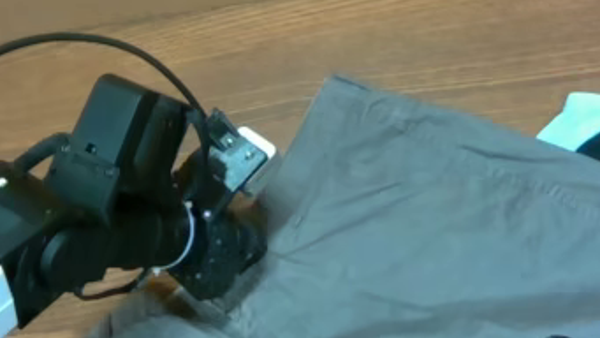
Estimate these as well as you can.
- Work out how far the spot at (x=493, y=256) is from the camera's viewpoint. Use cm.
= 49.3
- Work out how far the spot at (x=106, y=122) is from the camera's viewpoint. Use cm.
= 32.5
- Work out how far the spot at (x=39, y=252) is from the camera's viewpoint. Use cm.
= 28.0
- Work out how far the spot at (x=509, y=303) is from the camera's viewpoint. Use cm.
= 47.0
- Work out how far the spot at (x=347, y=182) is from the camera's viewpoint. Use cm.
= 56.1
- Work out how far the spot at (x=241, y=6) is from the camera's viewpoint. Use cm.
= 68.6
